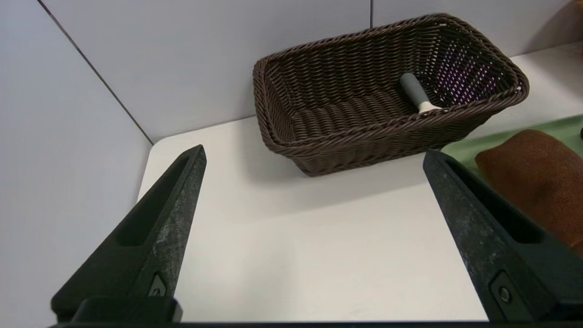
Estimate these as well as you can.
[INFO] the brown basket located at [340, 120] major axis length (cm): 29.6
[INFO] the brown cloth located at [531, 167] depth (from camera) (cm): 28.9
